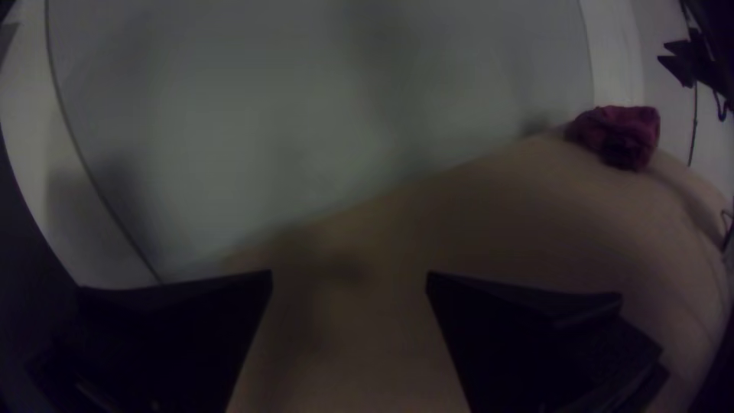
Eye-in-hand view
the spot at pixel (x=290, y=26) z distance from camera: 470 mm.
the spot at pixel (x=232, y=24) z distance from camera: 441 mm.
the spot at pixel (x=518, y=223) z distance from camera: 377 mm.
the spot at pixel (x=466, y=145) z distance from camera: 695 mm.
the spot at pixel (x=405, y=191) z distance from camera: 572 mm.
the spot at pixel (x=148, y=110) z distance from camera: 486 mm.
